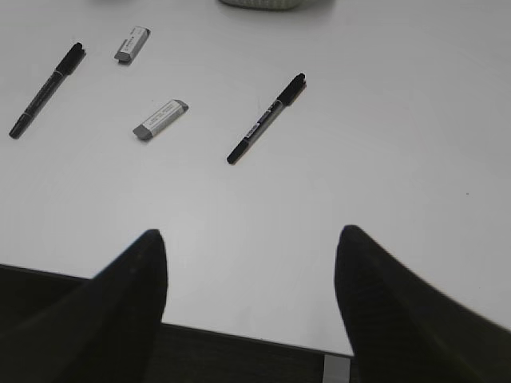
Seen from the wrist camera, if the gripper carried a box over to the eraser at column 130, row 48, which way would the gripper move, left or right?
Left.
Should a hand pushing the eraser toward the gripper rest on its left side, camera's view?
Yes.
